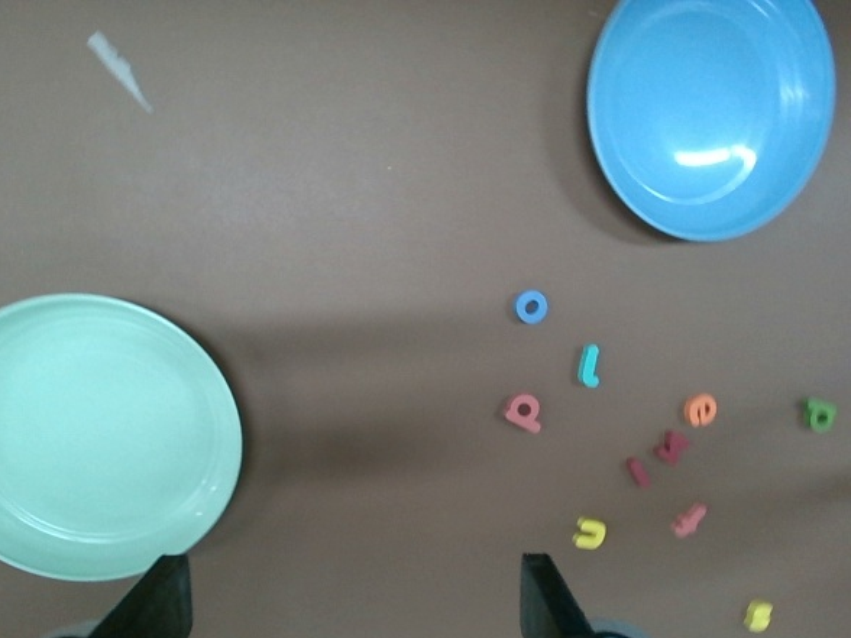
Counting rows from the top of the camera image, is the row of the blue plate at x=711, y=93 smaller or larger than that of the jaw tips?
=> Smaller
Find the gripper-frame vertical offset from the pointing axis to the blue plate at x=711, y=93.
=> Up: 236 millimeters
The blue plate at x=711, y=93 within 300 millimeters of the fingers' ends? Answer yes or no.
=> No
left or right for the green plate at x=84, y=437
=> Left
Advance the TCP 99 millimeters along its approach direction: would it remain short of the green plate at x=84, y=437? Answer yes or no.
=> Yes
